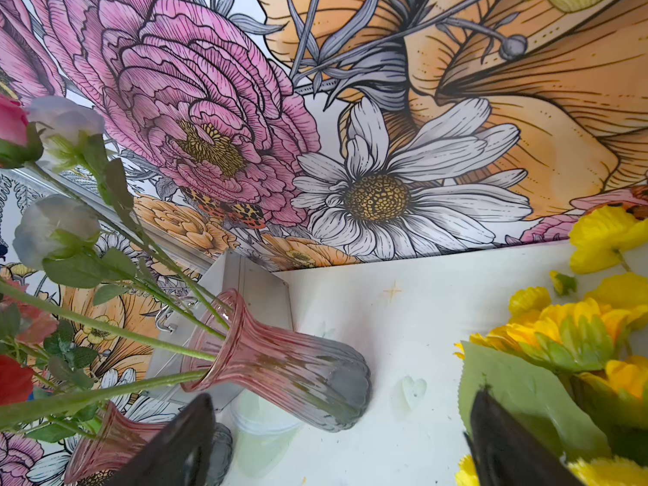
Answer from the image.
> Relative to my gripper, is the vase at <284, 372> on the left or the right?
Left.
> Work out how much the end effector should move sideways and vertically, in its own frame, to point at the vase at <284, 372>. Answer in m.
Left by 0.063 m and down by 0.176 m.
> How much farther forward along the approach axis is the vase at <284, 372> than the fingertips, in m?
About 0.160 m.
